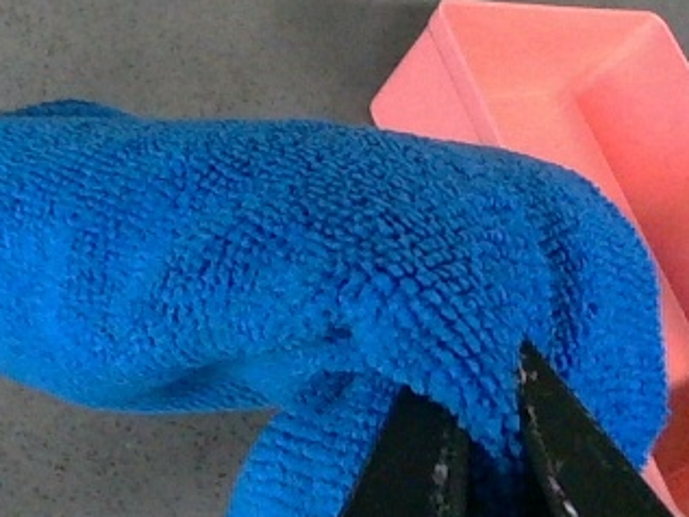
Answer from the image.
Input: Which is farther away in this picture, the surface at x=455, y=120 or the towel at x=196, y=259?
A) the towel at x=196, y=259 B) the surface at x=455, y=120
Output: B
Input: Tell me whether the surface at x=637, y=5 is closer to the camera than the surface at x=507, y=472.
A) No B) Yes
Output: A
Input: Which one is closer to the lens, the surface at x=72, y=426 or the surface at x=609, y=172, in this image?
A) the surface at x=609, y=172 B) the surface at x=72, y=426
Output: B
Input: How far back is the surface at x=177, y=363 relative to the surface at x=642, y=494, as seen by the camera?
A) 0.02 metres B) 0.04 metres
Output: B
Input: So how far is the surface at x=609, y=172 from the towel at x=196, y=259?
A) 0.65 metres B) 0.22 metres C) 0.12 metres D) 0.38 metres
Output: A
